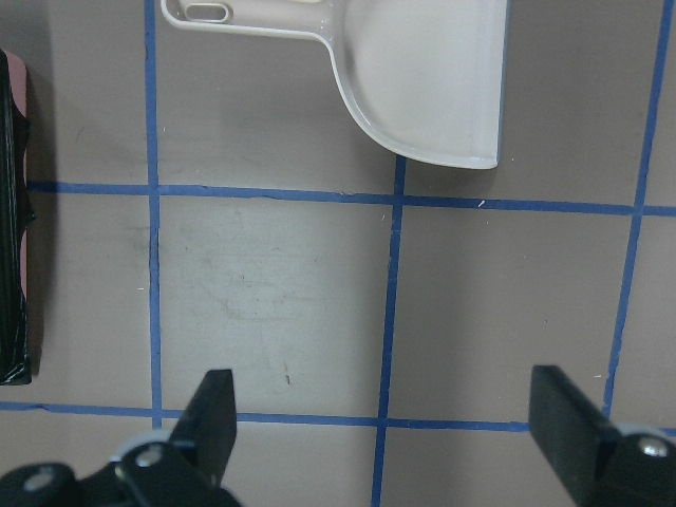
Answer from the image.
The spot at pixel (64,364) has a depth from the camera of 0.51 metres.
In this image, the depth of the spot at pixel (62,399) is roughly 0.52 metres.
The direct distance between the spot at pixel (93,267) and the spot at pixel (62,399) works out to 0.15 metres.
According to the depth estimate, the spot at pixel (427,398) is 0.52 metres from the camera.
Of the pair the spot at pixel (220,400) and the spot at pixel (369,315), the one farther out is the spot at pixel (369,315).
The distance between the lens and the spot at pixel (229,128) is 0.47 metres.
